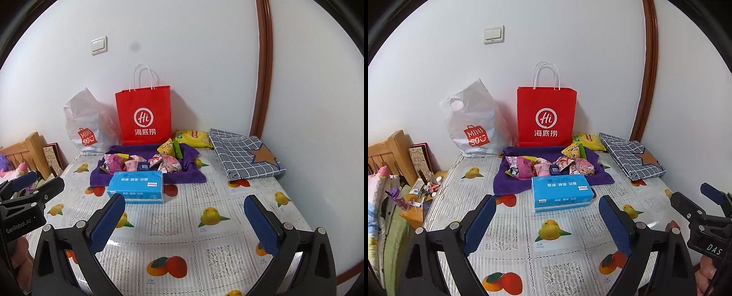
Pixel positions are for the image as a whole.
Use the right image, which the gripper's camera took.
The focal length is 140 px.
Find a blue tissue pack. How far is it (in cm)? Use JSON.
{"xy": [561, 192], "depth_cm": 34.0}
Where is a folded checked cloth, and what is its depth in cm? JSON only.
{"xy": [632, 157], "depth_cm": 58.5}
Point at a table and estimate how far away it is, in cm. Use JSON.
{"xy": [554, 255], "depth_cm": 24.6}
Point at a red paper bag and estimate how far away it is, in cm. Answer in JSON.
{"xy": [547, 116], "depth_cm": 53.3}
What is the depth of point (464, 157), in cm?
54.2
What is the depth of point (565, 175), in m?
0.395
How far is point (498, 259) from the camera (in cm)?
22.5
